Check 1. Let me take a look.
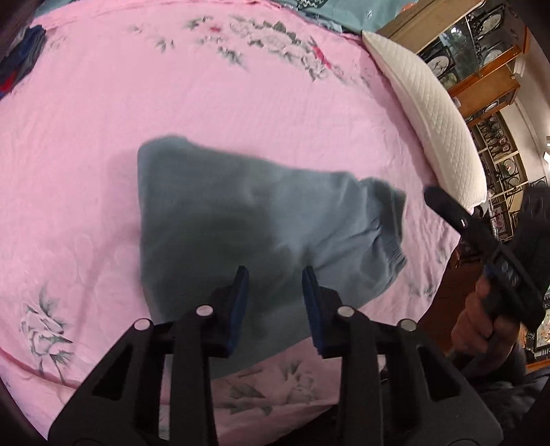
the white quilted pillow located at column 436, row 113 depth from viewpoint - 410 millimeters
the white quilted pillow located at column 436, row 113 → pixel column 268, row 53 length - 486 millimeters
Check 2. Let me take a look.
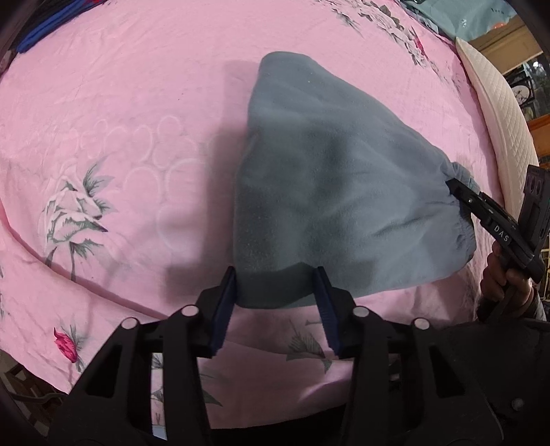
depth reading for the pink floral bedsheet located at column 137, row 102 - 122 millimeters
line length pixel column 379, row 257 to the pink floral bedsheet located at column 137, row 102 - 217 millimeters
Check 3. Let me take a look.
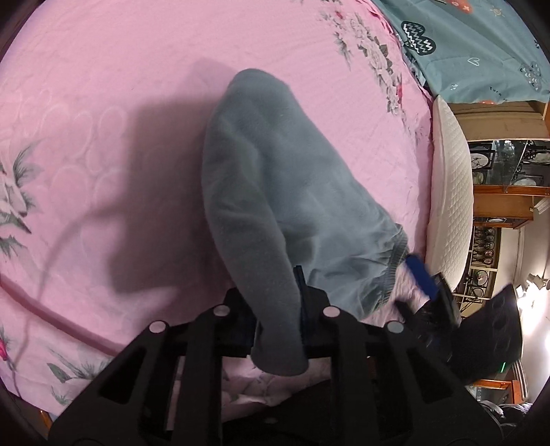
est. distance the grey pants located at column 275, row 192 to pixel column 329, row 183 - 50 millimeters
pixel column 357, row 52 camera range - 243 millimeters
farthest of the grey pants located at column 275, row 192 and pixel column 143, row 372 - The grey pants located at column 275, row 192
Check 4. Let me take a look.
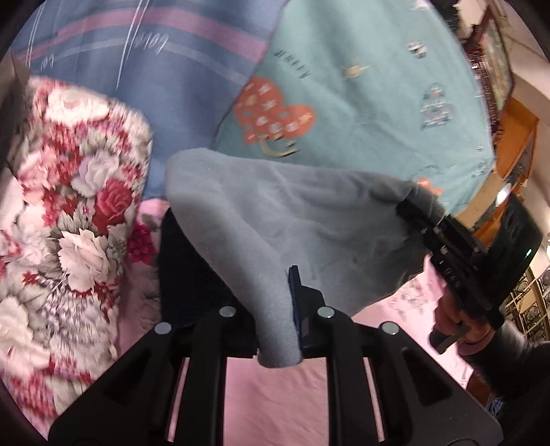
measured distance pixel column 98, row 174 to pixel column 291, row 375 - 371 millimeters
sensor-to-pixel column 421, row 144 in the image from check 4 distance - 445 millimeters
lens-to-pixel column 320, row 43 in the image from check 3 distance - 193 millimeters
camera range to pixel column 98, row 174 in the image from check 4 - 159 millimeters
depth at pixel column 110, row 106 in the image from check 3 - 86 millimeters
